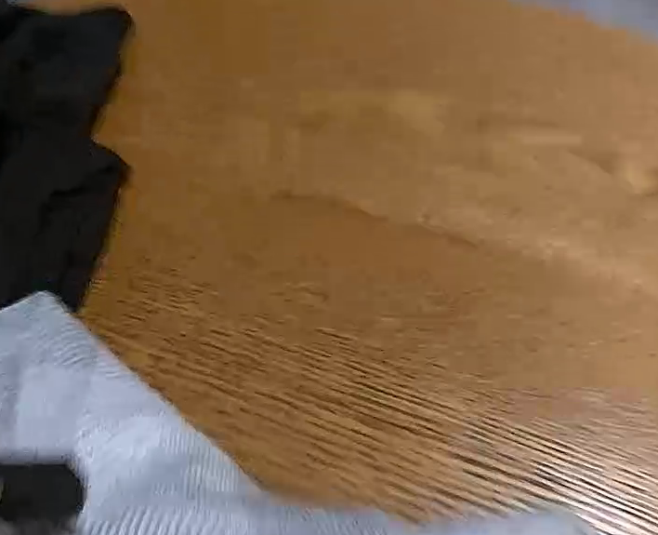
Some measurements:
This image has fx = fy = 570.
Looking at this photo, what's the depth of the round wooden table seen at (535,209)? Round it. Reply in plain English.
The distance from the camera to the round wooden table seen at (535,209) comes out to 11 inches.
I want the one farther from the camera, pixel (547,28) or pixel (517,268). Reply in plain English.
Of pixel (547,28) and pixel (517,268), the more distant from the viewpoint is pixel (547,28).
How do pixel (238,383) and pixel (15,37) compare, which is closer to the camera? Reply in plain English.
Of the two, pixel (238,383) and pixel (15,37), the one nearest the camera is pixel (238,383).
